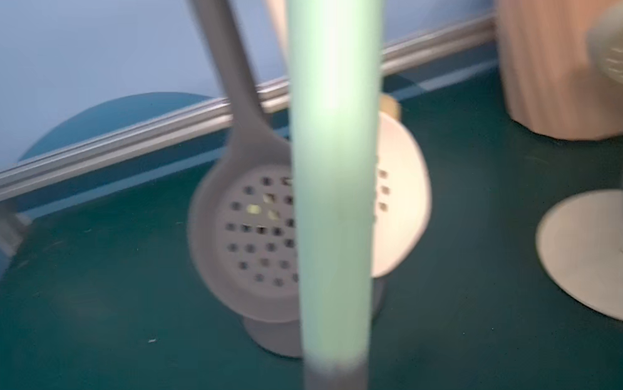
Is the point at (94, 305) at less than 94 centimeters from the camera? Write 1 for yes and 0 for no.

1

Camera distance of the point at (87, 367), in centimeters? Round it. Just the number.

38

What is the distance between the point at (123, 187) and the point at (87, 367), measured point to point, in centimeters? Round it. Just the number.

27

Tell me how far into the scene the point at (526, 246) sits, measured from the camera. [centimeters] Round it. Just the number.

36

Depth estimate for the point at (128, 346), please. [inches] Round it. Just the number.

15

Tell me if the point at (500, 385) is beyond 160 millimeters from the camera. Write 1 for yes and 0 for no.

1

